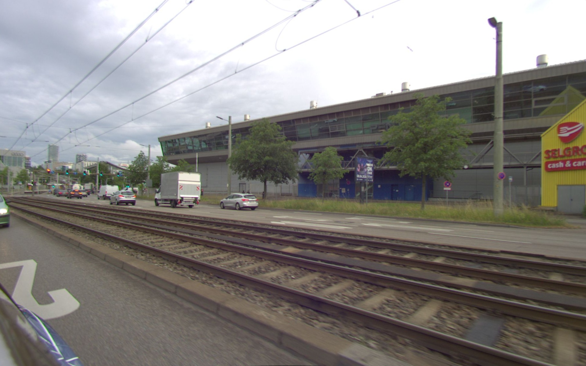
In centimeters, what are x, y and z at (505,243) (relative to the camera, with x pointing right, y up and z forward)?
(638, -177, 895)

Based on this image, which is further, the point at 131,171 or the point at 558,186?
the point at 131,171

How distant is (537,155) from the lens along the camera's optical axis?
1491 inches

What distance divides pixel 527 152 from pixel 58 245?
4763 centimetres

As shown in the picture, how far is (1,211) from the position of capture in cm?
1287

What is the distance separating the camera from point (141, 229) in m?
11.0

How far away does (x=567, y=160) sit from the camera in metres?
23.8

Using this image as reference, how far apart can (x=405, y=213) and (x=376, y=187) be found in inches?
1043

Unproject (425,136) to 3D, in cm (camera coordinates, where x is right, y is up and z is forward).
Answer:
(1006, 324, 2239)

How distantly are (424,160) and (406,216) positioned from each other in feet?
13.9

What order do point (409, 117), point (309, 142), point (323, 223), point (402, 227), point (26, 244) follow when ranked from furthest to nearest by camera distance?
point (309, 142), point (409, 117), point (323, 223), point (402, 227), point (26, 244)

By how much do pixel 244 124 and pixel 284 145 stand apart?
32.1 meters

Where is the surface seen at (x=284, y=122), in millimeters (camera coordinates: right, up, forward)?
(-806, 10887, 57222)

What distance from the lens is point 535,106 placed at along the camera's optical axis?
114ft

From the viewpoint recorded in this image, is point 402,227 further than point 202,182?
No

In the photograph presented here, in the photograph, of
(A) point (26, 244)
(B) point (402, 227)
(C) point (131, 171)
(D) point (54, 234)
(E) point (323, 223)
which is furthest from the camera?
(C) point (131, 171)

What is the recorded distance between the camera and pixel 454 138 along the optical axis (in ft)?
74.9

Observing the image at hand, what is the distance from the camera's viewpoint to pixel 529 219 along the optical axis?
16130 mm

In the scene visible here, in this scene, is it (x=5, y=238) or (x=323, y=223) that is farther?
(x=323, y=223)

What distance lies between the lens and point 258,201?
25.7 m

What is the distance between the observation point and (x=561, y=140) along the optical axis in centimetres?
2448

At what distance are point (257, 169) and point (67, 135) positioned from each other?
1876cm

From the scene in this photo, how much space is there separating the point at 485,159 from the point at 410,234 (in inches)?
1503
